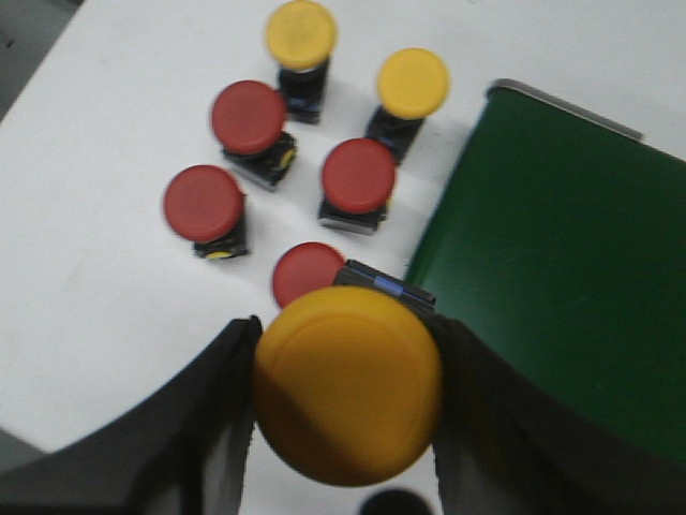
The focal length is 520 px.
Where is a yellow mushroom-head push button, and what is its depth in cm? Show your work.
Position in the image: (348, 378)
Edges: (347, 287), (347, 485)
Size in the image = 485 − 287 = 198 px
Actual size ≈ 3.9 cm
Distance from the camera = focal length × actual size / size in the image = 520 × 3.9 / 198 = 10.2 cm
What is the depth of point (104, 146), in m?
0.338
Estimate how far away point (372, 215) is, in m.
0.292
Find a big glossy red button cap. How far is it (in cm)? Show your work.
Position in the image: (204, 197)
Edges: (175, 231), (230, 176)
Size in the image = √((230 − 175)² + (231 − 176)²) = 78 px
Actual size ≈ 3.7 cm
Distance from the camera = focal length × actual size / size in the image = 520 × 3.7 / 78 = 24.7 cm
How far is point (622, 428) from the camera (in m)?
0.244
